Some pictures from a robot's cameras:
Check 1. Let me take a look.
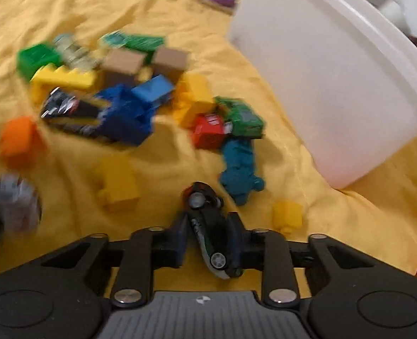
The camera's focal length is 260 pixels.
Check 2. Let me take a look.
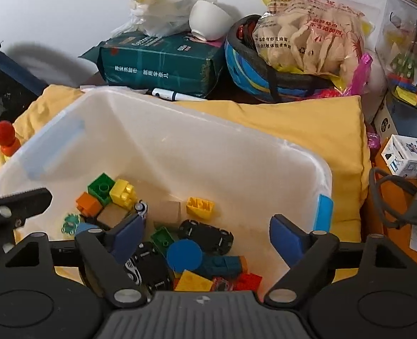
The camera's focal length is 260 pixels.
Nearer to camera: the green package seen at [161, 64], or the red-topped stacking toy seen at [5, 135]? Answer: red-topped stacking toy
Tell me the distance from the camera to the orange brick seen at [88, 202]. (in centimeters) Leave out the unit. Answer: 29.0
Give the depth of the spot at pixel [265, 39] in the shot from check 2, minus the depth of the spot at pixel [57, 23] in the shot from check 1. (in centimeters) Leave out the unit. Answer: 20.6
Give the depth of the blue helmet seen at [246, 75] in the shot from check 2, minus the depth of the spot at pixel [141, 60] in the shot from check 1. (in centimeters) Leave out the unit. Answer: 26.4
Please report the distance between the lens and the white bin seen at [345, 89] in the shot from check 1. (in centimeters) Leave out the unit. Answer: 19.2
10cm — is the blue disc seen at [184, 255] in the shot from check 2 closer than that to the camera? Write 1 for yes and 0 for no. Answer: 0
